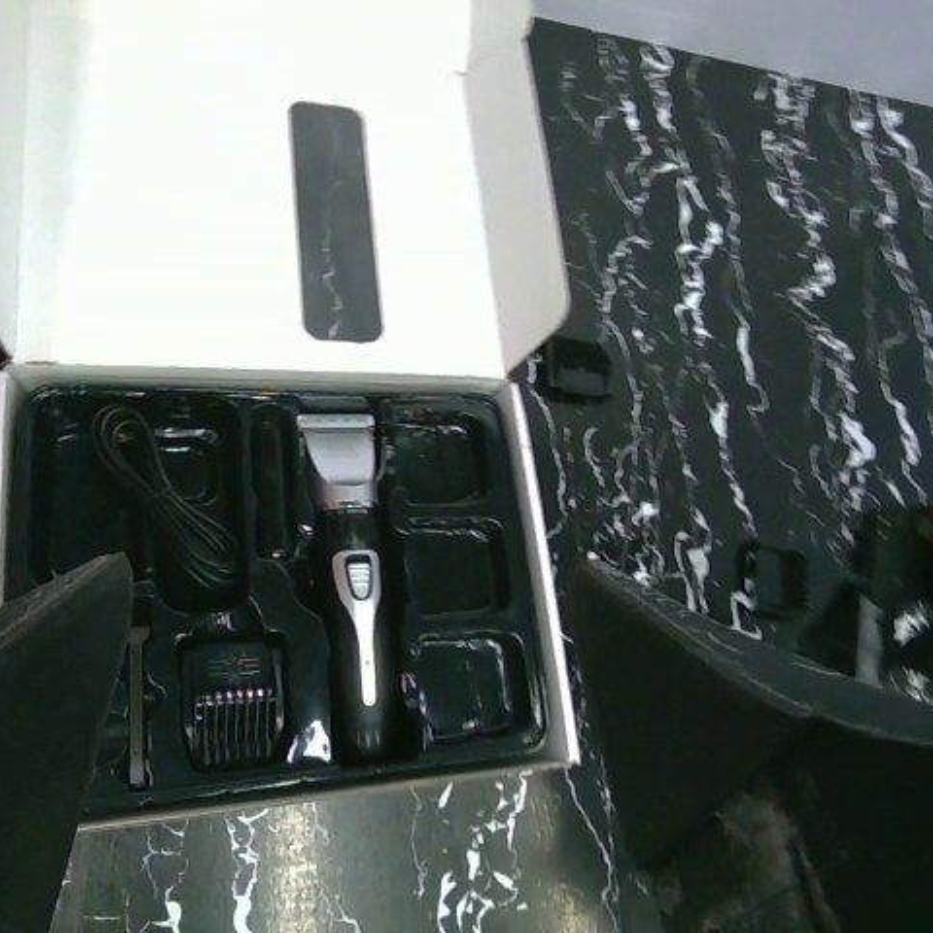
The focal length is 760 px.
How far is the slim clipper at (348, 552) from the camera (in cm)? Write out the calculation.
True size ≈ 17.9 cm
Opposite edges: (335, 415), (368, 760)
Size in pixels = √((368 - 335)² + (760 - 415)²) = 347 px
Depth = focal length × true size / size in pixels = 760 × 17.9 / 347 = 39.2 cm
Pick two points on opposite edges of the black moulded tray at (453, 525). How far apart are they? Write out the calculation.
True size ≈ 19.1 cm
Opposite edges: (243, 392), (296, 783)
Size in pixels = √((296 - 243)² + (783 - 392)²) = 395 px
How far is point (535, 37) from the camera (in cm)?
60.4
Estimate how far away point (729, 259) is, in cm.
59.0
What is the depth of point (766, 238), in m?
0.609
